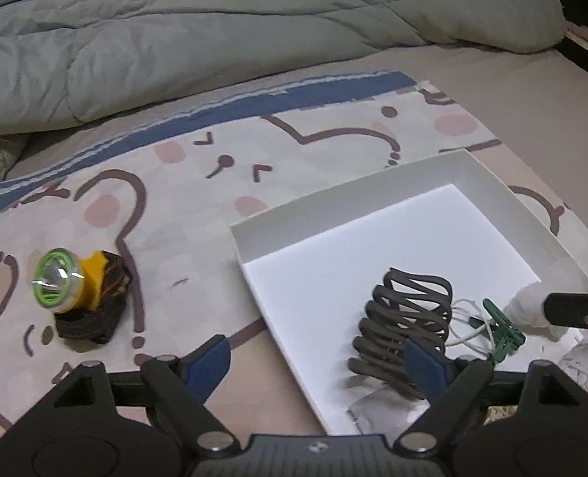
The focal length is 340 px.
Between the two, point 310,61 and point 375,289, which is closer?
point 375,289

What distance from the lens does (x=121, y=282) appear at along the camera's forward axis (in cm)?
26.7

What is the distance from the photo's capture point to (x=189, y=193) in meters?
0.350

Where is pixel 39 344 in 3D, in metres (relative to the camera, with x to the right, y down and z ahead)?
(-0.247, 0.096, 0.252)

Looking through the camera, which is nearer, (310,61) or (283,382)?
(283,382)

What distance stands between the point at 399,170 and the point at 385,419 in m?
0.227

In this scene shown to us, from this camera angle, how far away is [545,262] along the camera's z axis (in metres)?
0.281

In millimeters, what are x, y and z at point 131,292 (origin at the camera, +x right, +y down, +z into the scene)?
(-152, 48, 291)

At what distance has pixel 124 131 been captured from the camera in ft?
1.518

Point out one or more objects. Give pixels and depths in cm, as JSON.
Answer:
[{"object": "dark wavy coil rack", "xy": [403, 321], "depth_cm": 22.3}, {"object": "white crumpled wad", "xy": [527, 303], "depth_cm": 24.1}, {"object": "white shallow box", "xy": [486, 176], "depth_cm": 32.5}, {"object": "grey duvet", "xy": [226, 18], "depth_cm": 49.9}]

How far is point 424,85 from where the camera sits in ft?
1.575

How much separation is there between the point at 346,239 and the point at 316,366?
12.7cm

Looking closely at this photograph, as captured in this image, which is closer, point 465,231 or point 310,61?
point 465,231

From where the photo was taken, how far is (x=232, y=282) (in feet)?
0.968

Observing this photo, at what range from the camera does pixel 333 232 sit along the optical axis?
12.88 inches

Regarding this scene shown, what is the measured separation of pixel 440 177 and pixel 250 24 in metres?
0.418

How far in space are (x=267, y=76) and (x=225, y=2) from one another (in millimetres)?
165

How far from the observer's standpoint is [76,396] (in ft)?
0.249
